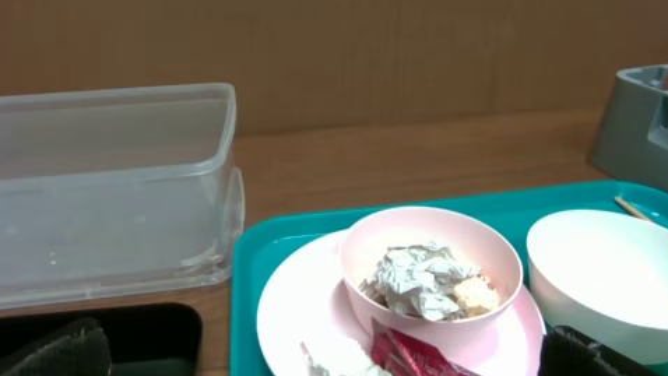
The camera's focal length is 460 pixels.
Estimate depth: point column 593, row 218. Measure in cm. Just the number. -> 34.8
Is distance camera to point column 199, row 354 smaller than 14 centimeters? (yes/no) -> no
Who's closer to the camera, point column 186, row 41 or point column 42, row 331? -> point column 42, row 331
